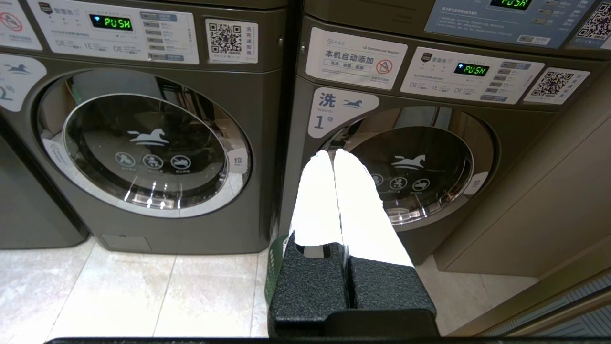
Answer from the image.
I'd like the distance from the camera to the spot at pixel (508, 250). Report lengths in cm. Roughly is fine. That's 128 cm.
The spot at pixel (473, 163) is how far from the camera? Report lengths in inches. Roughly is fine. The depth is 35 in.
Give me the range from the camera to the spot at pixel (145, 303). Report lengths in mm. Around 1144 mm.
